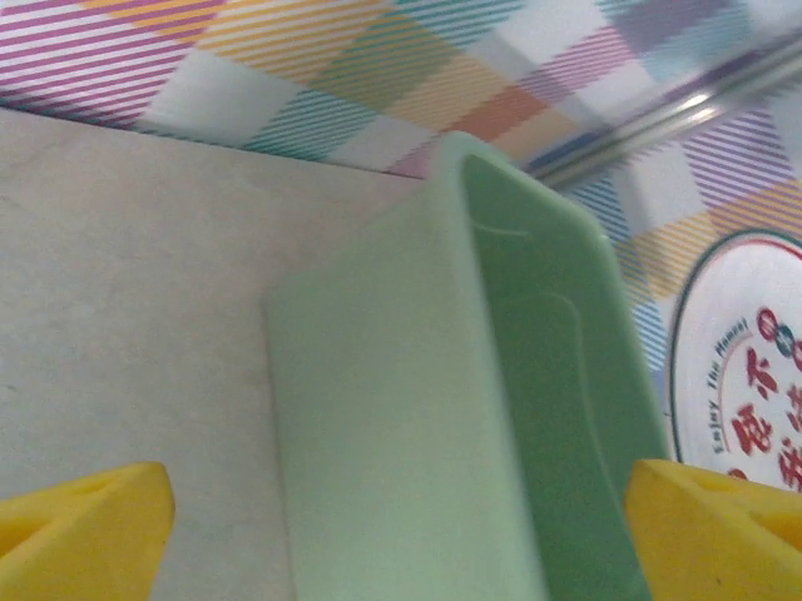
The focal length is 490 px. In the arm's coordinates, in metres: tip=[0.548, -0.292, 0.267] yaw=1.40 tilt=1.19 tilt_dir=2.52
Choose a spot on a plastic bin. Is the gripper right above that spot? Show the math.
Plastic bin: pixel (466, 401)
Where the gripper would land: (23, 550)
Gap right in the image: about 0.103 m
Gap up in the image: about 0.055 m
Image right, in the arm's axes = (cos(yaw), sin(yaw)) = (cos(1.40), sin(1.40)) = (0.170, 0.985)
Image up, in the arm's axes = (-sin(yaw), cos(yaw)) = (-0.985, 0.170)
Move = gap right * image right + gap up * image up = 0.103 * (0.170, 0.985) + 0.055 * (-0.985, 0.170) = (-0.037, 0.111) m
New position = tip + move = (0.548, -0.292) + (-0.037, 0.111) = (0.511, -0.181) m
Distance to move = sqrt((-0.037)^2 + 0.111^2) = 0.117 m
Lined up (within 0.02 m)? 0.117 >= 0.02, so no
